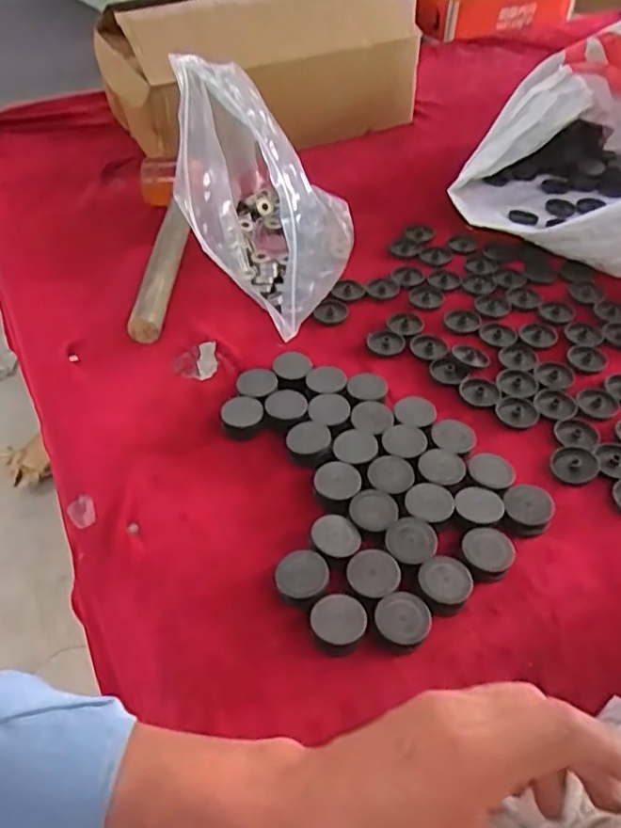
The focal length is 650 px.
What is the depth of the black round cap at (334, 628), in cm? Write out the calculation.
Endpoints: (338, 594), (338, 655)
Actual size ≈ 3.7 cm
Apparent size = 655 − 594 = 61 px
Distance from the camera = focal length × actual size ÷ apparent size = 650 × 3.7 ÷ 61 = 39.4 cm
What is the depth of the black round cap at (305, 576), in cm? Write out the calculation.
Endpoints: (274, 576), (329, 576)
Actual size ≈ 3.6 cm
Apparent size = 329 − 274 = 55 px
Distance from the camera = focal length × actual size ÷ apparent size = 650 × 3.6 ÷ 55 = 42.5 cm
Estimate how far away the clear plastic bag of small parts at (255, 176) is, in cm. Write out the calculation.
Endpoints: (170, 56), (341, 276)
Actual size ≈ 26.0 cm
Apparent size = √((341 − 170)² + (276 − 56)²) = 279 px
Distance from the camera = focal length × actual size ÷ apparent size = 650 × 26.0 ÷ 279 = 60.6 cm
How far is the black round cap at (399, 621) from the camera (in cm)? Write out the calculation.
Endpoints: (402, 591), (402, 651)
Actual size ≈ 3.6 cm
Apparent size = 651 − 591 = 60 px
Distance from the camera = focal length × actual size ÷ apparent size = 650 × 3.6 ÷ 60 = 39.0 cm
